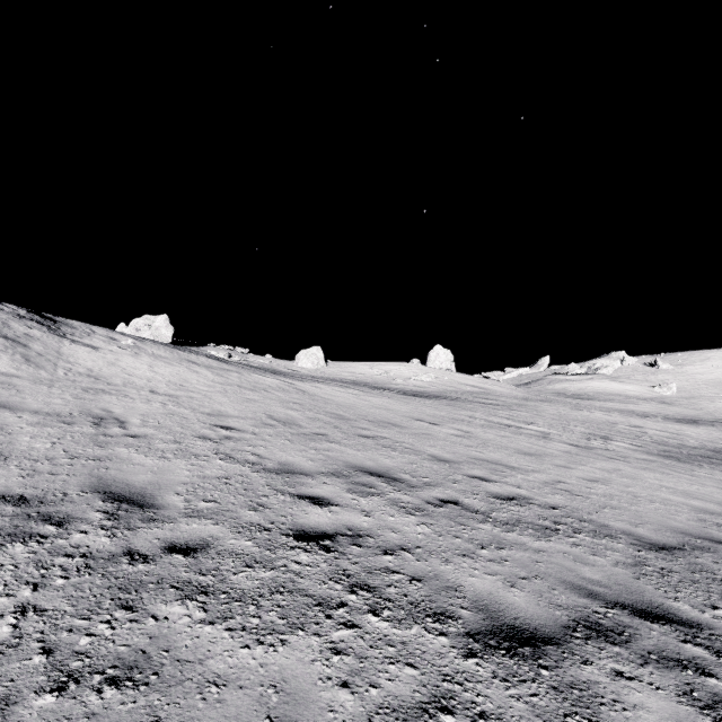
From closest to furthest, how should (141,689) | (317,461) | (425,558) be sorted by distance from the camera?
(141,689) → (425,558) → (317,461)

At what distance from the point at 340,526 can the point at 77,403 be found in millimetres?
7339

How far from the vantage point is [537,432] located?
16.1 metres

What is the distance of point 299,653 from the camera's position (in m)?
2.50

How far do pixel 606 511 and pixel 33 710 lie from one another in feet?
26.9

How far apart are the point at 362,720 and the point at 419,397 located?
2097 centimetres

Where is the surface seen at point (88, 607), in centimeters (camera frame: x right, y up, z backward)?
(-199, -180, -264)

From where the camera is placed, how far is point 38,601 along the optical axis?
2619 mm

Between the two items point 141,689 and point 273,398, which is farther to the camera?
point 273,398

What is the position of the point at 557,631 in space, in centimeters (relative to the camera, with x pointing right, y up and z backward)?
(171, -235, -314)

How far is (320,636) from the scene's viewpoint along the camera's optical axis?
8.81ft

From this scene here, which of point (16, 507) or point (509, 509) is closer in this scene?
point (16, 507)

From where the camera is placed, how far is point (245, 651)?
2.46 m

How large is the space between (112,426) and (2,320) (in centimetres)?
1092

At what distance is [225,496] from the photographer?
4.85 m

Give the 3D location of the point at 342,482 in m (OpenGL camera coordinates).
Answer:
(-0.32, -2.07, -6.17)

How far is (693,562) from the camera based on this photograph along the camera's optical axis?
512 cm

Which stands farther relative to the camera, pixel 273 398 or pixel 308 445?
pixel 273 398

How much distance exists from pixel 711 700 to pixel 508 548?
6.99 ft

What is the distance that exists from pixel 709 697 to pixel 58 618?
469 centimetres

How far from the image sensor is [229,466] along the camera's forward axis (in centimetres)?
604

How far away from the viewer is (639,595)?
3.95m

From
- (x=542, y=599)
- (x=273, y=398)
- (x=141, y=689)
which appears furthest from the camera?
(x=273, y=398)
